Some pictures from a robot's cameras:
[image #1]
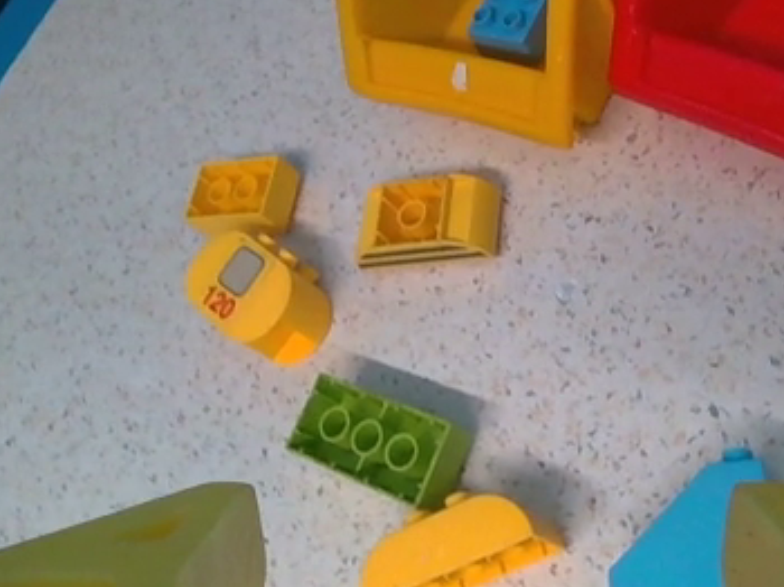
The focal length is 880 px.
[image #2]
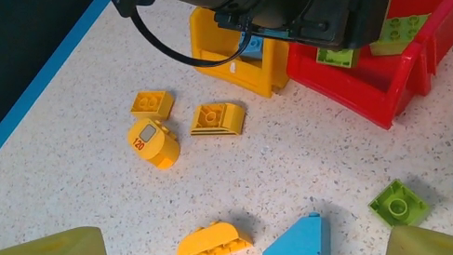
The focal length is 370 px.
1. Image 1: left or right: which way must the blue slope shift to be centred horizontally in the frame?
left
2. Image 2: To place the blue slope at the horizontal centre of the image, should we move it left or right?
left
